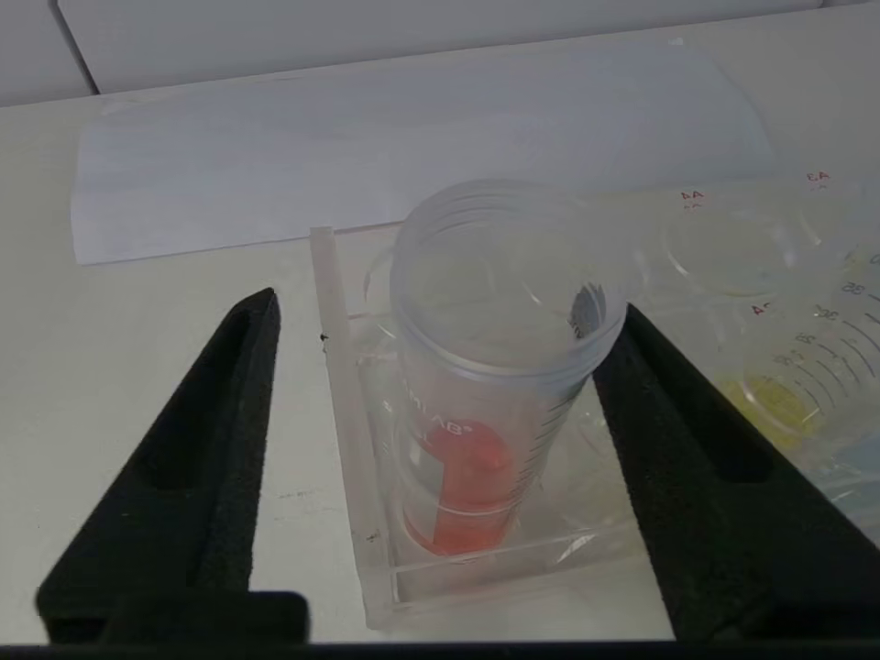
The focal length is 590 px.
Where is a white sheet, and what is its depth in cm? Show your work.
Location: (222, 166)
Opposite edges: (75, 183), (742, 97)
Size in the image = √((742 − 75)² + (183 − 97)²) = 673 px
Physical size ≈ 31.0 cm
Depth = focal length × physical size ÷ size in the image = 590 × 31.0 ÷ 673 = 27.2 cm
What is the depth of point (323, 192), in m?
0.252
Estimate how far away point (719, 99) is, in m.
0.281
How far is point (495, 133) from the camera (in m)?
0.271
